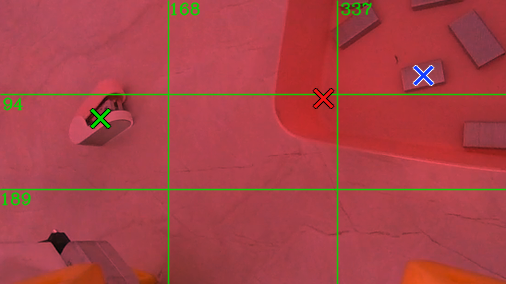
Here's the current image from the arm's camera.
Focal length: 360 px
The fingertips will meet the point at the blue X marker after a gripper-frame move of 3.5 inches to the right, 0.9 inches up and 4.6 inches forward.
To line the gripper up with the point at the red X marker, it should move 1.8 inches to the right and 0.0 inches up.
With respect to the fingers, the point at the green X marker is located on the left.
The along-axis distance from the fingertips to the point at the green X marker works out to 8.6 inches.
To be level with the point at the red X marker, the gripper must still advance 5.7 inches.
